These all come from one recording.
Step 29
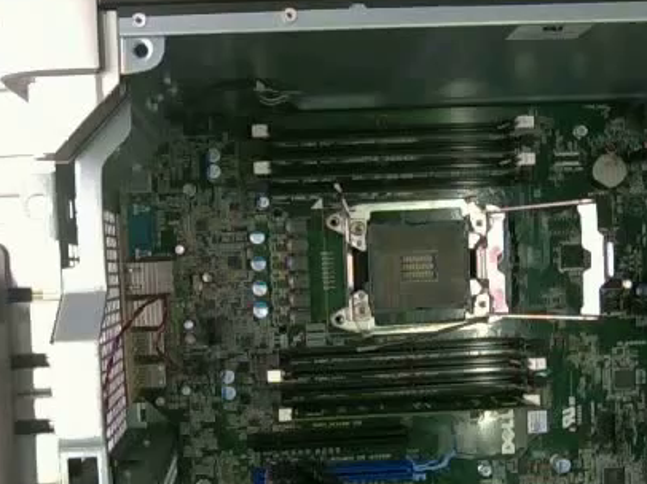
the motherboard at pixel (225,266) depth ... 35 centimetres
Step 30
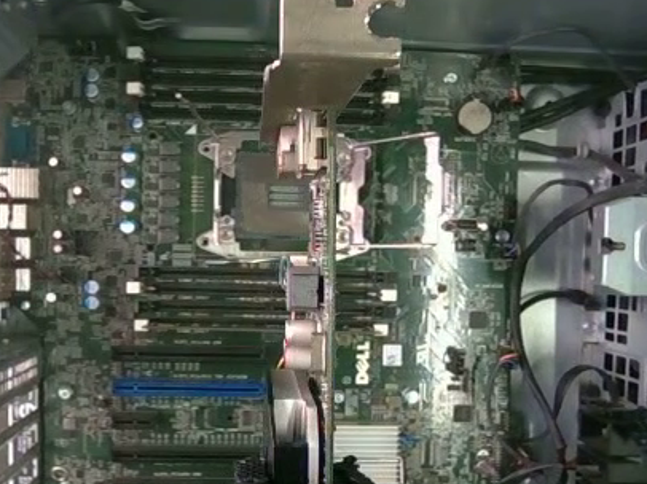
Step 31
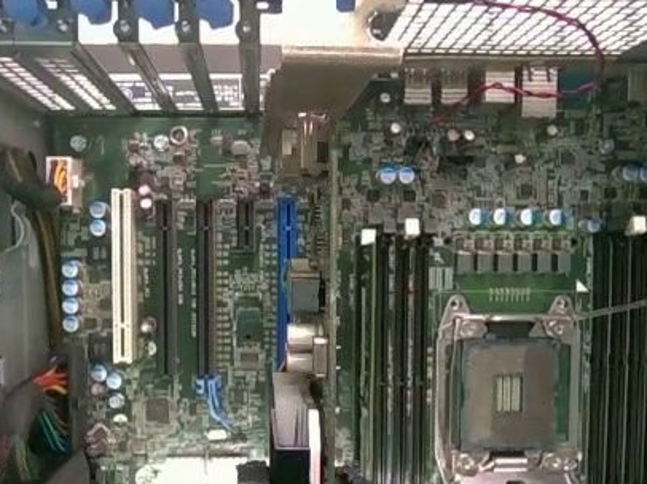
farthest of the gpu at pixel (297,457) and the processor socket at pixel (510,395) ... the processor socket
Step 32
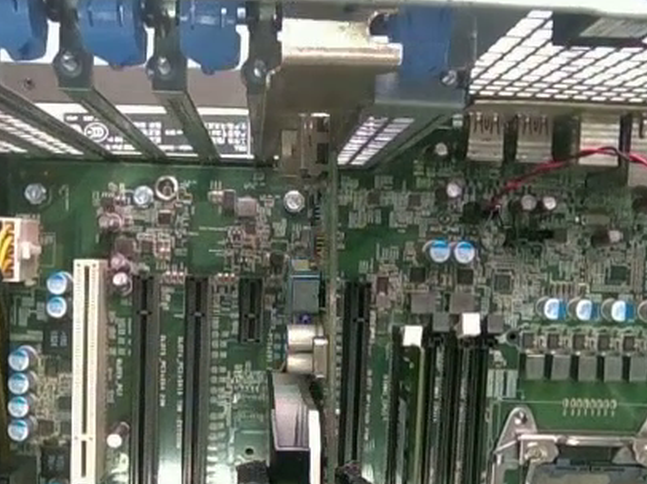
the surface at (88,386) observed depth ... 23 centimetres
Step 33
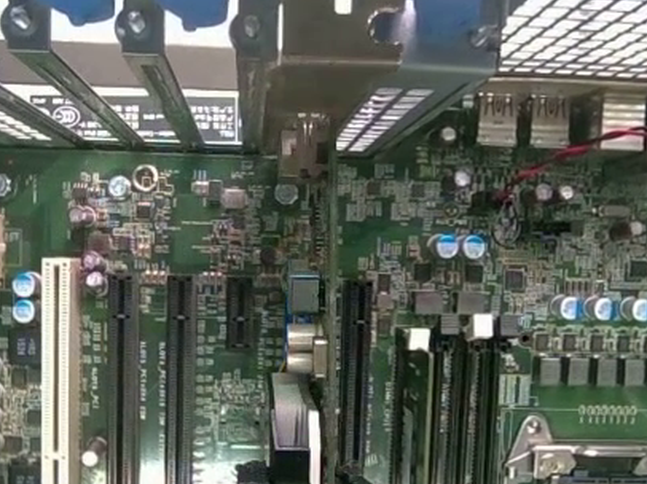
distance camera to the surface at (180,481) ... 22 centimetres
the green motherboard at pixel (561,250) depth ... 23 centimetres
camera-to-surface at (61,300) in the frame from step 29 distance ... 21 centimetres
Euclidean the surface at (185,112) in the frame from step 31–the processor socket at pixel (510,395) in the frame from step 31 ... 22 centimetres
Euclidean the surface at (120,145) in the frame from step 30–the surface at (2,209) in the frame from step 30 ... 8 centimetres
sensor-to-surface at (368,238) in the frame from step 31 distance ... 31 centimetres
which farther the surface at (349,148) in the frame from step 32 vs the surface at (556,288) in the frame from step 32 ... the surface at (556,288) in the frame from step 32
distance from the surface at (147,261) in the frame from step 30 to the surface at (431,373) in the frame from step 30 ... 19 centimetres
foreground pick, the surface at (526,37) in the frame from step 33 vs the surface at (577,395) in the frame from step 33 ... the surface at (526,37) in the frame from step 33
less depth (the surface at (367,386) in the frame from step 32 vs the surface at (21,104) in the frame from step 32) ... the surface at (21,104) in the frame from step 32
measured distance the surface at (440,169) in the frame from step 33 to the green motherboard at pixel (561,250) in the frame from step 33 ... 5 centimetres
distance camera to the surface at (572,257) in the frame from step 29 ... 38 centimetres
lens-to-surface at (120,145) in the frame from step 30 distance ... 37 centimetres
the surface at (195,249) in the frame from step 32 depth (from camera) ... 24 centimetres
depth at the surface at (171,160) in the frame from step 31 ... 32 centimetres
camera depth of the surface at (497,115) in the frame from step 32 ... 23 centimetres
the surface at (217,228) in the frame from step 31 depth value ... 32 centimetres
